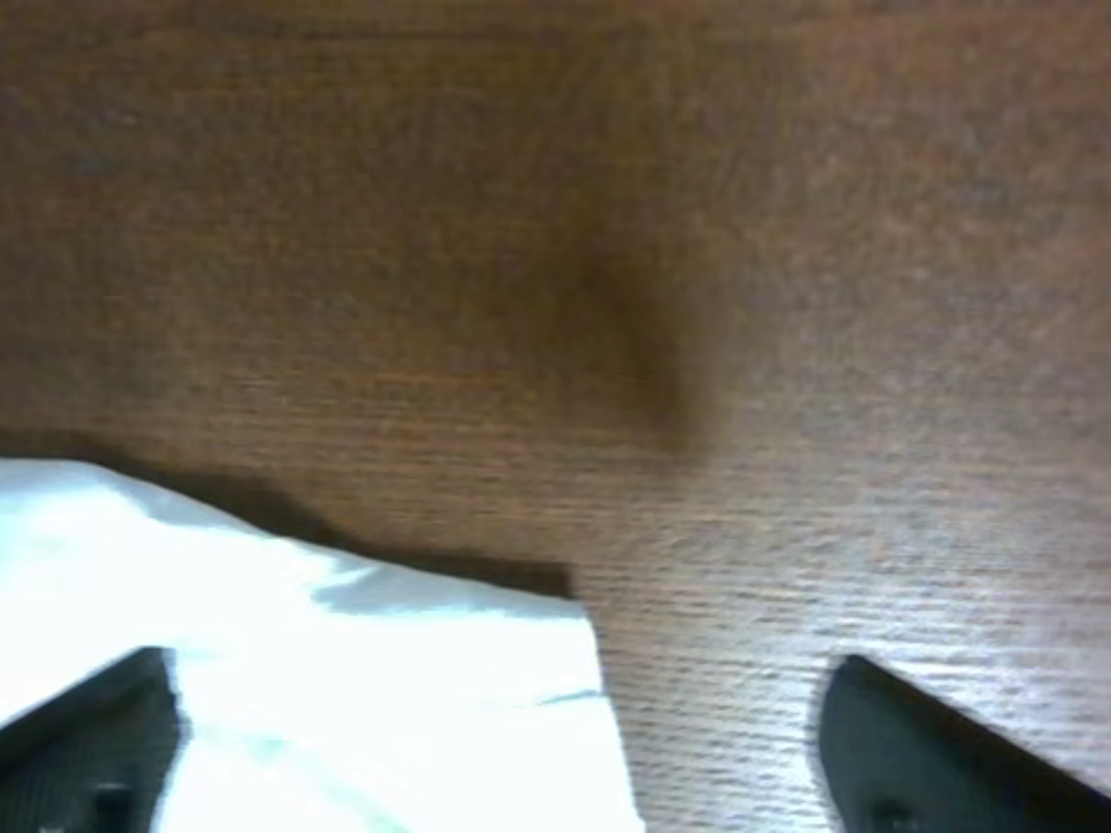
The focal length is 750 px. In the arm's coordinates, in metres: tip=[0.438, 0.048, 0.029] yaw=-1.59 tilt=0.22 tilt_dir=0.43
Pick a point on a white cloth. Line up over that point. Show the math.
White cloth: at (399, 709)
Where the gripper would land: (519, 560)
Gap right in the picture: about -0.022 m
Gap up in the picture: about -0.031 m
Picture right, in the arm's axes = (cos(yaw), sin(yaw)) = (cos(-1.59), sin(-1.59)) = (-0.019, -1.000)
Picture up, in the arm's axes = (-sin(yaw), cos(yaw)) = (1.000, -0.019)
Move = gap right * picture right + gap up * picture up = -0.022 * (-0.019, -1.000) + (-0.031) * (1.000, -0.019) = (-0.031, 0.023) m
New position = tip + move = (0.438, 0.048) + (-0.031, 0.023) = (0.407, 0.071) m
Length of the move = sqrt((-0.031)^2 + 0.023^2) = 0.039 m
Already lined up (within 0.02 m)? 0.039 >= 0.02, so no
